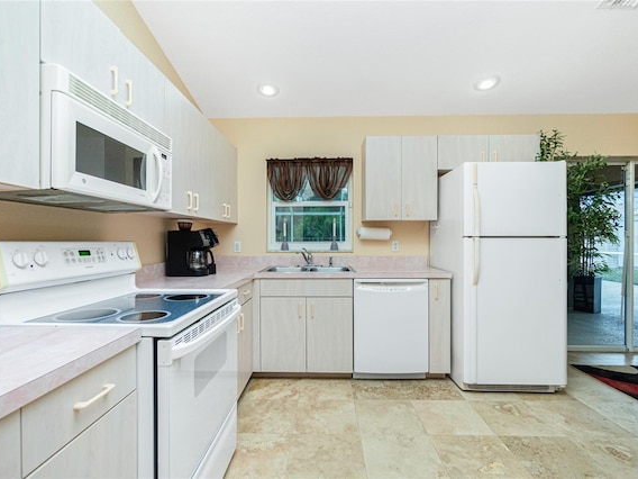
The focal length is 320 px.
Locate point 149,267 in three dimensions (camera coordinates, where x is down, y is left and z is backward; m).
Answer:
(0.21, 1.28, -2.44)

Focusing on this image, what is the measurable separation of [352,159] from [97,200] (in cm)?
238

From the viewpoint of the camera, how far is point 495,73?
111 inches

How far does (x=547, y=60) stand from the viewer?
2.68m

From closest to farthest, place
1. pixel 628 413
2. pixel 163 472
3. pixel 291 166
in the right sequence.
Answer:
pixel 163 472, pixel 628 413, pixel 291 166

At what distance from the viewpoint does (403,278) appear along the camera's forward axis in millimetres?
2697

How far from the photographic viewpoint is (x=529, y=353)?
97.8 inches

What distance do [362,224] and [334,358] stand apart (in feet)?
4.41

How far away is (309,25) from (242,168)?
148 cm

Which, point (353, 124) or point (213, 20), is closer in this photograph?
point (213, 20)

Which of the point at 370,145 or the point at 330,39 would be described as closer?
the point at 330,39

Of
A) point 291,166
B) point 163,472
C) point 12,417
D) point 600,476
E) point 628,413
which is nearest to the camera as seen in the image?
point 12,417

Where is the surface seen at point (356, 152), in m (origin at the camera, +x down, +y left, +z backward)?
(-0.89, -0.39, -3.33)

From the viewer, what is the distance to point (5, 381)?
0.65 m

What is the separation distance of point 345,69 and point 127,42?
1778 mm

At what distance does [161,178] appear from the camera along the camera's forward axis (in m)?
1.59

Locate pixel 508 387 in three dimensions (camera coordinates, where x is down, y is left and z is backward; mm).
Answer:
(1150, -1472, -2534)

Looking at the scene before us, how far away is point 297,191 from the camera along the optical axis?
3302 mm

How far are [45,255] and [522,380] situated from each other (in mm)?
3085

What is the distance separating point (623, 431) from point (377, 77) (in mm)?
3083

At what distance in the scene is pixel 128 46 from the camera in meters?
1.53

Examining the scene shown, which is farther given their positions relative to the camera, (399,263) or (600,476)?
(399,263)

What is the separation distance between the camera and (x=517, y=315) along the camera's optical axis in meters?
2.48
